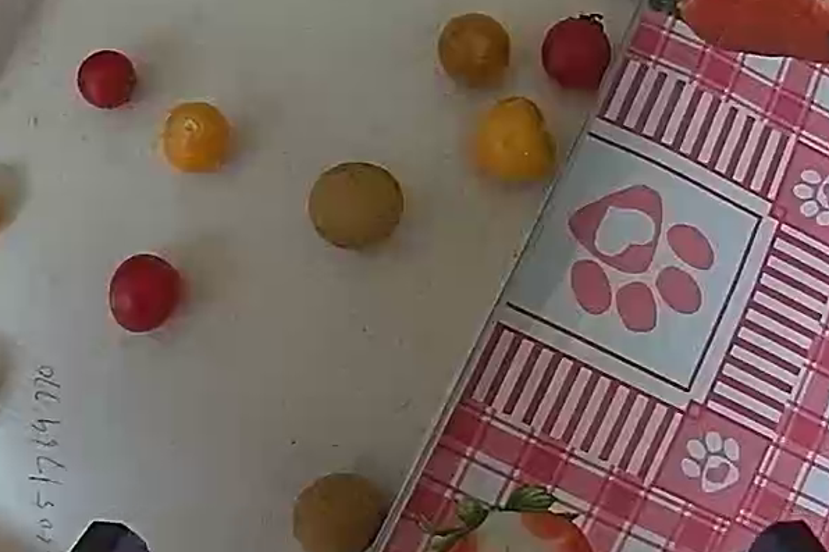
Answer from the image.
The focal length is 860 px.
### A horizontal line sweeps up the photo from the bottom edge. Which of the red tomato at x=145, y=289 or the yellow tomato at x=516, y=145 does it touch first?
The red tomato.

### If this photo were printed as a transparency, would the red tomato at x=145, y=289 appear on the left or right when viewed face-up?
Left.

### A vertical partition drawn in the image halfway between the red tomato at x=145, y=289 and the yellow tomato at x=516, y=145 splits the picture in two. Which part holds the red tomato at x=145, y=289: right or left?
Left.

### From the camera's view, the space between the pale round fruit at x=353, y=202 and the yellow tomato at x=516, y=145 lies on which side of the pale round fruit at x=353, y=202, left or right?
Right.

